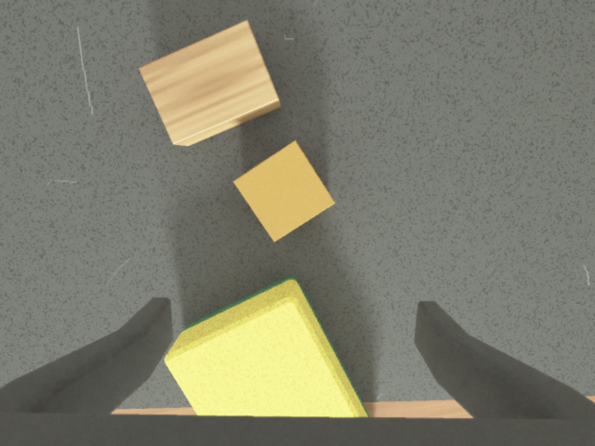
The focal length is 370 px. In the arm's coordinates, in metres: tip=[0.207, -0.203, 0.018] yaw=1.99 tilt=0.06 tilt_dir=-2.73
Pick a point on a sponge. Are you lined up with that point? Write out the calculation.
Sponge: at (263, 360)
Spot straight below the gripper: (294, 260)
Error right in the picture ≈ -0.014 m
Error up in the picture ≈ -0.039 m
Picture right, in the arm's axes = (cos(yaw), sin(yaw)) = (cos(1.99), sin(1.99)) = (-0.407, 0.913)
Picture up, in the arm's axes = (-sin(yaw), cos(yaw)) = (-0.913, -0.407)
Move = error right * picture right + error up * picture up = -0.014 * (-0.407, 0.913) + (-0.039) * (-0.913, -0.407) = (0.041, 0.003) m
Goal = tip + move = (0.207, -0.203) + (0.041, 0.003) = (0.248, -0.200) m
Length of the move = sqrt(0.041^2 + 0.003^2) = 0.041 m
Lined up (within 0.02 m)? 0.041 >= 0.02, so no
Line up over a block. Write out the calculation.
Block: at (284, 191)
Spot straight below the gripper: (294, 260)
Error right in the picture ≈ -0.004 m
Error up in the picture ≈ 0.039 m
Picture right, in the arm's axes = (cos(yaw), sin(yaw)) = (cos(1.99), sin(1.99)) = (-0.407, 0.913)
Picture up, in the arm's axes = (-sin(yaw), cos(yaw)) = (-0.913, -0.407)
Move = error right * picture right + error up * picture up = -0.004 * (-0.407, 0.913) + 0.039 * (-0.913, -0.407) = (-0.034, -0.020) m
Goal = tip + move = (0.207, -0.203) + (-0.034, -0.020) = (0.173, -0.223) m
Length of the move = sqrt((-0.034)^2 + (-0.020)^2) = 0.039 m
Already lined up (within 0.02 m)? 0.039 >= 0.02, so no
